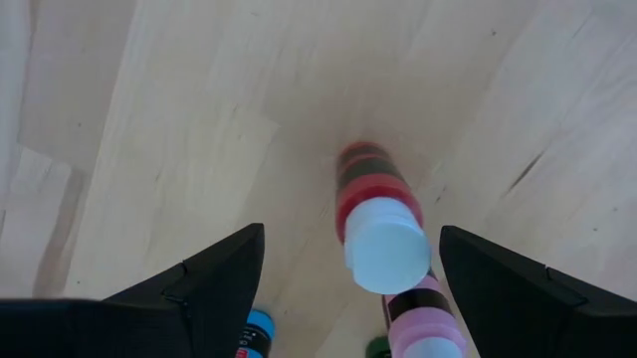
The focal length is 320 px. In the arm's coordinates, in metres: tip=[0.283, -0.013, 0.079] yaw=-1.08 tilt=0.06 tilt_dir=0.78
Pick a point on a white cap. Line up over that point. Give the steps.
White cap: pixel (383, 244)
Going straight down, the gripper lands at: (351, 238)
Gap right in the picture ≈ 0.009 m
Gap up in the picture ≈ 0.002 m
Picture right, in the arm's axes = (cos(yaw), sin(yaw)) = (cos(-1.08), sin(-1.08)) = (0.471, -0.882)
Picture up, in the arm's axes = (-sin(yaw), cos(yaw)) = (0.882, 0.471)
Move = gap right × picture right + gap up × picture up = 0.009 × (0.471, -0.882) + 0.002 × (0.882, 0.471) = (0.006, -0.007) m
Goal = tip + move = (0.283, -0.013) + (0.006, -0.007) = (0.289, -0.020) m
Length of the move = √(0.006² + (-0.007)²) = 0.009 m
Lined up to begin with (within 0.02 m)? 0.009 < 0.02, so yes
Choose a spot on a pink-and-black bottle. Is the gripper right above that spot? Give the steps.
Pink-and-black bottle: pixel (423, 318)
Going straight down, the gripper lands at: (351, 238)
Gap right in the picture ≈ 0.034 m
Gap up in the picture ≈ -0.051 m
Picture right, in the arm's axes = (cos(yaw), sin(yaw)) = (cos(-1.08), sin(-1.08)) = (0.471, -0.882)
Picture up, in the arm's axes = (-sin(yaw), cos(yaw)) = (0.882, 0.471)
Move = gap right × picture right + gap up × picture up = 0.034 × (0.471, -0.882) + (-0.051) × (0.882, 0.471) = (-0.029, -0.054) m
Goal = tip + move = (0.283, -0.013) + (-0.029, -0.054) = (0.254, -0.067) m
Length of the move = √((-0.029)² + (-0.054)²) = 0.061 m
Lined up (within 0.02 m)? 0.061 ≥ 0.02, so no
